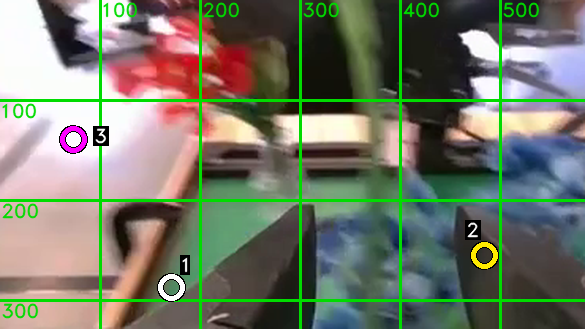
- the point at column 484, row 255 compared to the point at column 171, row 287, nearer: the point at column 484, row 255
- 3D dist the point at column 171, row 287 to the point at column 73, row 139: 2.20 m
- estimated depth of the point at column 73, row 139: 2.63 m
